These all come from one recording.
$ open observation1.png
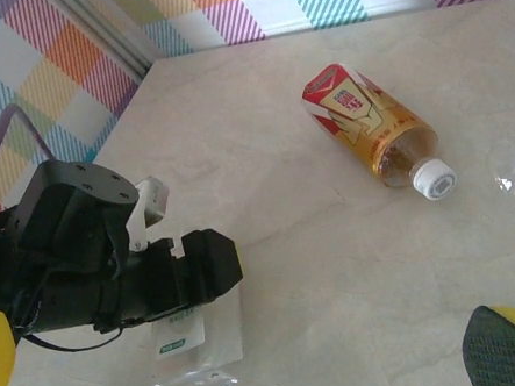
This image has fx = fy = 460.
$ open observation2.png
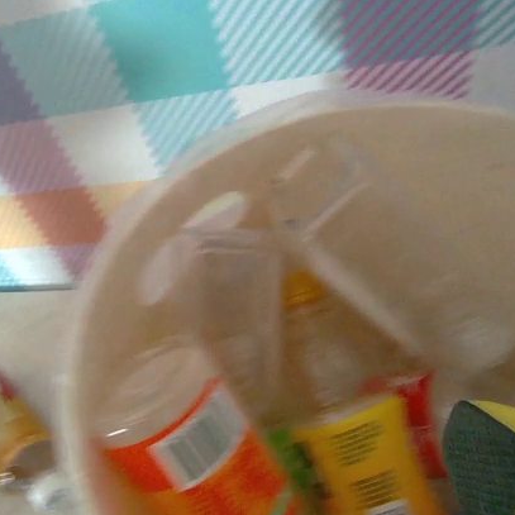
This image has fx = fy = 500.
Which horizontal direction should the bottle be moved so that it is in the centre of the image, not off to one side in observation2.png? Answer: right
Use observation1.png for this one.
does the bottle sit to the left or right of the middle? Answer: right
